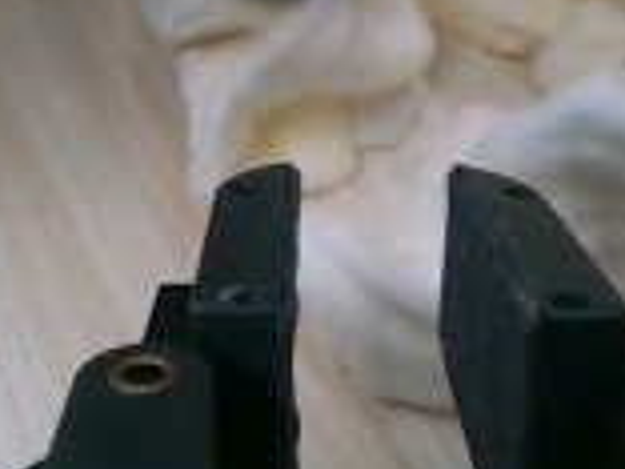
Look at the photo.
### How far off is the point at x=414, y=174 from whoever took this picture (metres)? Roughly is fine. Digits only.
0.16

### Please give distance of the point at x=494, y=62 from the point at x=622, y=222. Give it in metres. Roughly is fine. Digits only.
0.07

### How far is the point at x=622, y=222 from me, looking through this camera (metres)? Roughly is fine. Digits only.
0.10

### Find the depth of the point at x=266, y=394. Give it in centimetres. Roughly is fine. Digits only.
7

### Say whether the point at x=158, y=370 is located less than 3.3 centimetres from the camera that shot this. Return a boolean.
false

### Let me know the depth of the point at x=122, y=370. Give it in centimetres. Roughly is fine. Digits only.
7

